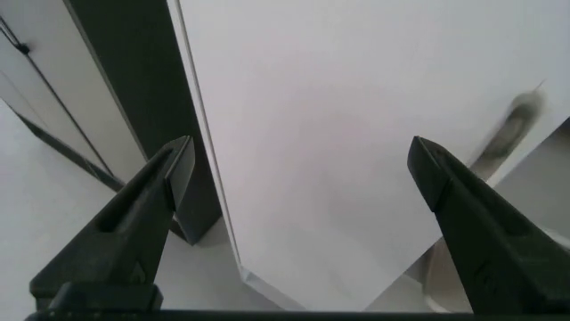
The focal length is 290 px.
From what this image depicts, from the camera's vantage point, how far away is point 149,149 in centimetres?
57.7

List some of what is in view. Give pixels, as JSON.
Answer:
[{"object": "metal handle", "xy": [508, 134]}]
